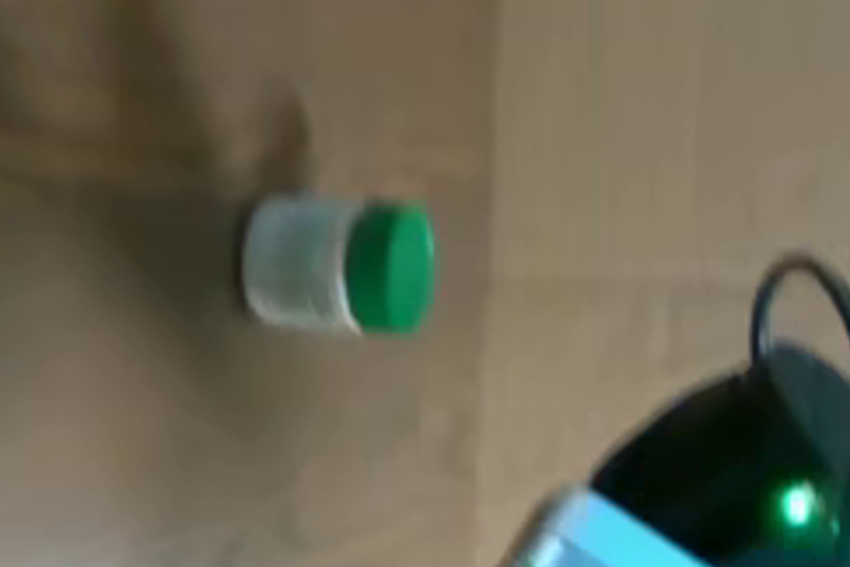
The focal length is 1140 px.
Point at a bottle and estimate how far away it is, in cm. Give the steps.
Location: (337, 264)
Opposite edges: (238, 258), (433, 271)
Size in pixels = sqrt((433 - 238)^2 + (271 - 258)^2) = 195 px
Real size ≈ 10.1 cm
Depth = focal length * real size / size in pixels = 1140 * 10.1 / 195 = 59.0 cm
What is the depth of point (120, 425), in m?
0.502
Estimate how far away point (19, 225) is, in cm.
43.2
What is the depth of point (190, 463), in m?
0.563
